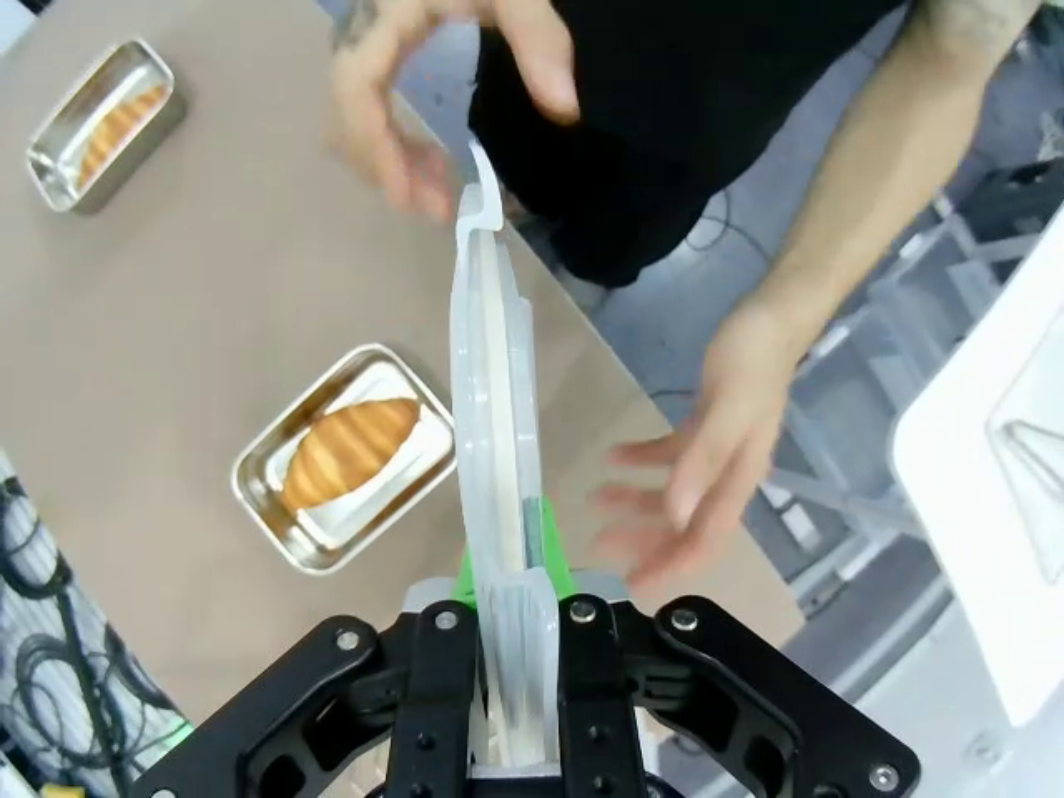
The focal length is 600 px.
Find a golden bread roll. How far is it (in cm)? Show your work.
Position in the image: (353, 441)
Edge pixels: (331, 413), (365, 481)
Size in pixels = √((365 - 331)² + (481 - 413)²) = 76 px
True size ≈ 6.5 cm
Distance = focal length × true size / size in pixels = 600 × 6.5 / 76 = 51.3 cm
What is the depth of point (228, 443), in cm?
52.6
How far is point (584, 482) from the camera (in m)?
0.546
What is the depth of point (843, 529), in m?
1.492
